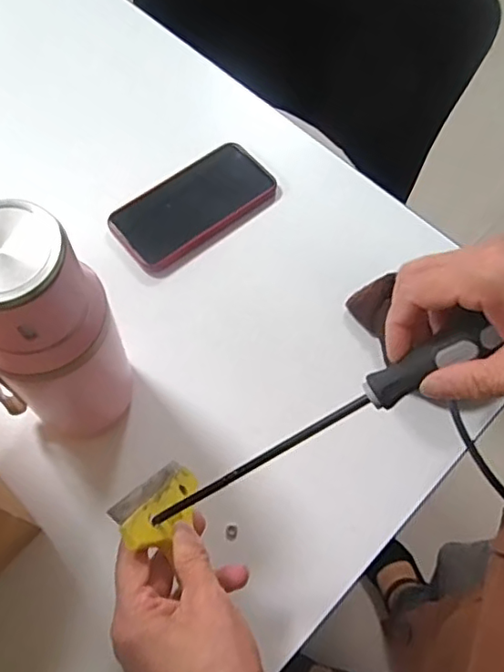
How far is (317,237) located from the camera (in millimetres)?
542

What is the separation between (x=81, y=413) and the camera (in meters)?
0.425

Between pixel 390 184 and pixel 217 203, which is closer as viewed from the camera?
pixel 217 203

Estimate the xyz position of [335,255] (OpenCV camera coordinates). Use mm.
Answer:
(77, -76, 536)

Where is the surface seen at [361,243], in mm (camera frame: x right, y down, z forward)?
(101, -88, 541)

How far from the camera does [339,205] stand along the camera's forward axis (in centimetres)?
55.5

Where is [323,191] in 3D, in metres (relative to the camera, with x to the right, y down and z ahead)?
(0.069, -0.142, 0.558)

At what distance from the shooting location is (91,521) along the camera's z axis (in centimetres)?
43.2

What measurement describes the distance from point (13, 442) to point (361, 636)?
0.855 m

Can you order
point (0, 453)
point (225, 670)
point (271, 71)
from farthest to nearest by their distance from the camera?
point (271, 71) → point (0, 453) → point (225, 670)

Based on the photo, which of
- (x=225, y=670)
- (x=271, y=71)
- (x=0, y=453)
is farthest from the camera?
(x=271, y=71)

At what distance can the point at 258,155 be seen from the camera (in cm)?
57.2

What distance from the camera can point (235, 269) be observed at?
52.5 cm

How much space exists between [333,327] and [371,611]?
2.551 ft

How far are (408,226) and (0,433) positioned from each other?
40.6 cm

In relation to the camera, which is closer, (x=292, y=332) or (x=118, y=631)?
(x=118, y=631)

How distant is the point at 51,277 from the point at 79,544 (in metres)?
0.238

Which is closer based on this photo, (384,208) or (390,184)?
(384,208)

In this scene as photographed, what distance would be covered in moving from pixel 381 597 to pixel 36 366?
95.4cm

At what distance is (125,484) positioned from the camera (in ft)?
1.470

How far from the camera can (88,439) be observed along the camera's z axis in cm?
45.5

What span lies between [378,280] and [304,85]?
1.289ft

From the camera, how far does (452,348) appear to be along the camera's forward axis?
0.983 ft
